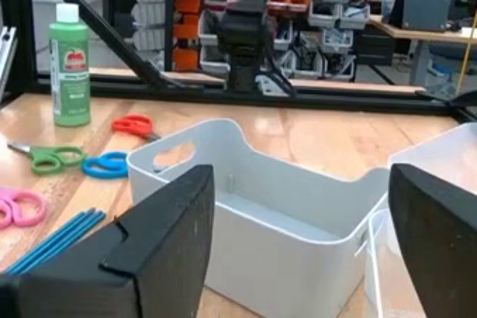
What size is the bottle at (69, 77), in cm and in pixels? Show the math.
True size: about 16.0 cm
Edges: (67, 4), (71, 125)
Size in the image = sqrt((71 - 67)^2 + (125 - 4)^2) = 121 px
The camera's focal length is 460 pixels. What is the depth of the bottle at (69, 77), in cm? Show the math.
Distance from the camera = focal length * true size / size in the image = 460 * 16.0 / 121 = 60.8 cm
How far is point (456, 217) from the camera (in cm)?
7.7
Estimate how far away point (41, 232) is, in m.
0.392
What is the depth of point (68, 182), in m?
0.476
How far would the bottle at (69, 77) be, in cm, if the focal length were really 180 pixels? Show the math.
Distance from the camera = focal length * true size / size in the image = 180 * 16.0 / 121 = 23.8 cm
